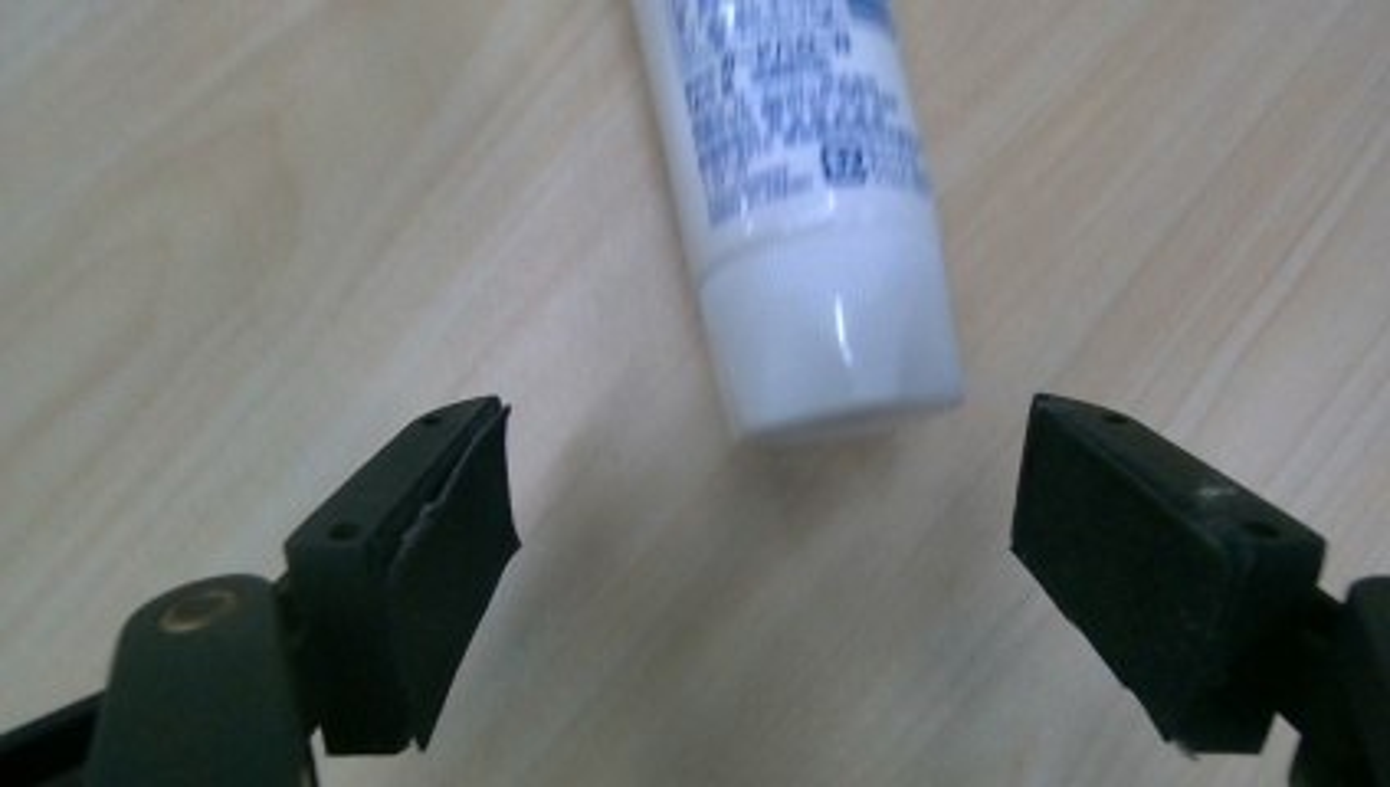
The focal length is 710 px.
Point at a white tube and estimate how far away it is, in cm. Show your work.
Pixel: (775, 73)
Edge pixels: (684, 229), (924, 178)
Apparent span = √((924 − 684)² + (229 − 178)²) = 245 px
True span ≈ 3.6 cm
Distance from the camera = focal length × true span ÷ apparent span = 710 × 3.6 ÷ 245 = 10.4 cm
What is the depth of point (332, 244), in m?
0.133
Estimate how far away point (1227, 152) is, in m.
0.146
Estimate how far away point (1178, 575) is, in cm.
6.8
